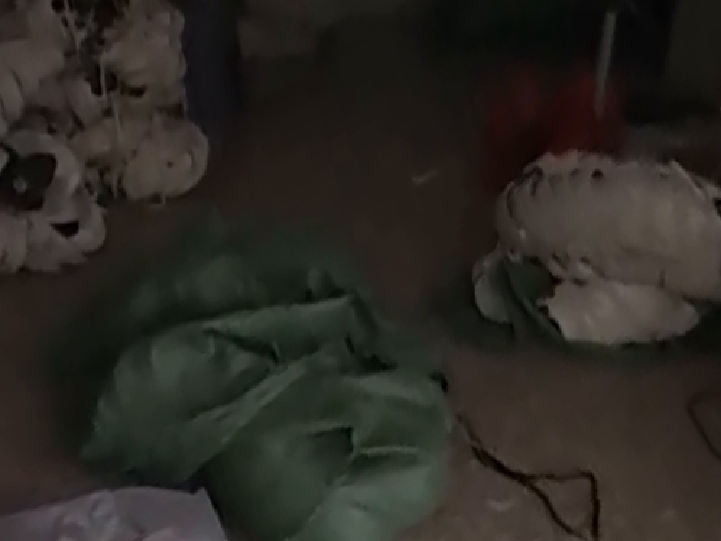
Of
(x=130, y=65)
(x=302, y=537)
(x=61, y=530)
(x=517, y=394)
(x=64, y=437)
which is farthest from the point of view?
(x=130, y=65)

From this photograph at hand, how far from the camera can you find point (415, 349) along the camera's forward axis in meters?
1.479

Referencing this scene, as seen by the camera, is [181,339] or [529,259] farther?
[529,259]

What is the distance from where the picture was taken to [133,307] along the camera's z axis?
4.215ft

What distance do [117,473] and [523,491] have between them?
52.1 cm

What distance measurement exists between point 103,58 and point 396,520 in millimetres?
899

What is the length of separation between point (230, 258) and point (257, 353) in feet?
0.464

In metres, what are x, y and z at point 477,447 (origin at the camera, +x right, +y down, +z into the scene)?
(0.155, 0.234, 1.385)

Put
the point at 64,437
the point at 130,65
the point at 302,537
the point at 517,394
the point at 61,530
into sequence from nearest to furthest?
the point at 61,530, the point at 302,537, the point at 64,437, the point at 517,394, the point at 130,65

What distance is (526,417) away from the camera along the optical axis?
146.6 cm

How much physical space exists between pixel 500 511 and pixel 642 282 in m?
0.590

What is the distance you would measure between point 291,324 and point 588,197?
0.732m

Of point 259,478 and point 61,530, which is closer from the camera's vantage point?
point 61,530

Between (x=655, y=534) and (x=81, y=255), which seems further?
(x=81, y=255)

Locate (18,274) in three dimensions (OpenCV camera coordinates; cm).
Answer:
(-51.0, 0.5, 157.3)

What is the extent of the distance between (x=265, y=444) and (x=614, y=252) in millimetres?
815

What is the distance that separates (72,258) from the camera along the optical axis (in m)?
1.601

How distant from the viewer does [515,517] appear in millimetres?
1320

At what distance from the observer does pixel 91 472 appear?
116.2 centimetres

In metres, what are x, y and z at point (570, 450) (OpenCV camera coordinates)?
(0.287, 0.246, 1.432)

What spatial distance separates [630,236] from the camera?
1729 millimetres

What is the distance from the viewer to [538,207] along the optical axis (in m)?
1.733

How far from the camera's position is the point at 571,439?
1448mm
